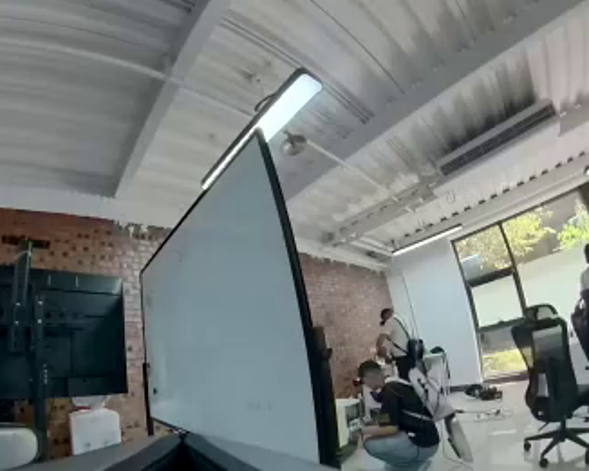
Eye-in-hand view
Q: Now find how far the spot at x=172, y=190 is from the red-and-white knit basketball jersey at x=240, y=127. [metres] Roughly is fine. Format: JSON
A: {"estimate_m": null}
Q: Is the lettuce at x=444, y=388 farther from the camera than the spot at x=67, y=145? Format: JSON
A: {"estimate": null}
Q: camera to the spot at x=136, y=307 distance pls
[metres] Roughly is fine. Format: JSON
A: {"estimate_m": 1.7}
